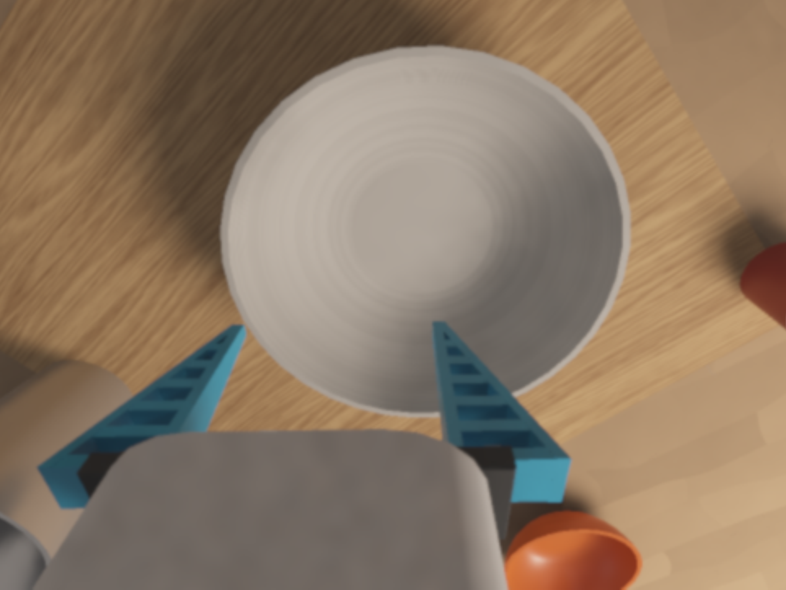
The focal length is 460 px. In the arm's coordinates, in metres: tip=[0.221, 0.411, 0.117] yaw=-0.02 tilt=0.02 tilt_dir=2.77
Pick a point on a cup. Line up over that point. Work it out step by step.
Cup: pixel (23, 447)
Spot straight below the gripper: (361, 227)
Offset right in the picture ≈ -0.161 m
Offset up in the picture ≈ -0.085 m
Picture right, in the arm's axes = (cos(yaw), sin(yaw)) = (cos(-0.02), sin(-0.02)) = (1.000, -0.020)
Picture up, in the arm's axes = (-sin(yaw), cos(yaw)) = (0.020, 1.000)
Move = offset right × picture right + offset up × picture up = -0.161 × (1.000, -0.020) + (-0.085) × (0.020, 1.000) = (-0.163, -0.082) m
New position = tip + move = (0.221, 0.411) + (-0.163, -0.082) = (0.058, 0.329) m
Length of the move = √((-0.163)² + (-0.082)²) = 0.182 m
Lined up to begin with (within 0.02 m)? 0.182 ≥ 0.02, so no
